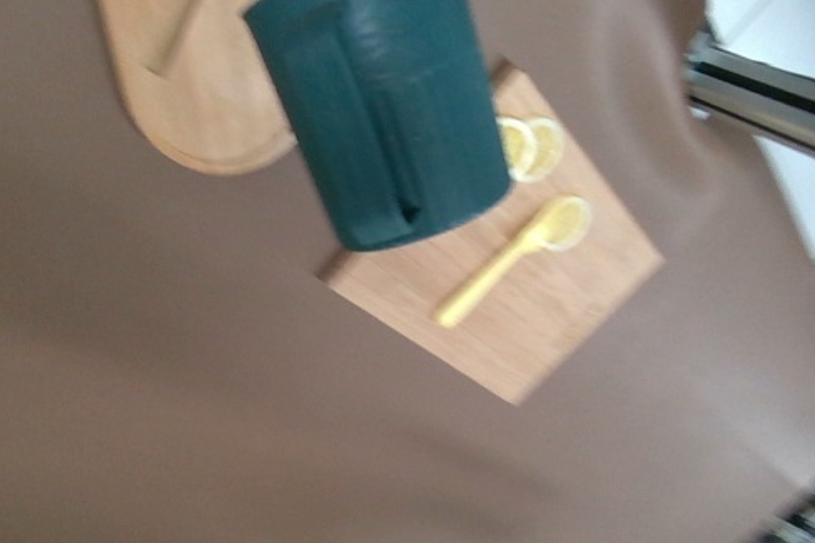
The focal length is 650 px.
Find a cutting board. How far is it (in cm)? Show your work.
Position in the image: (555, 298)
Endpoints: (413, 341), (613, 193)
Size in pixels = √((613 - 413)² + (341 - 193)²) = 249 px
True size ≈ 24.8 cm
Distance from the camera = focal length · true size / size in pixels = 650 · 24.8 / 249 = 64.7 cm
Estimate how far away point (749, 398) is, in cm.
105.5
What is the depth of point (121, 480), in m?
0.63
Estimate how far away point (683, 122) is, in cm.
63.5
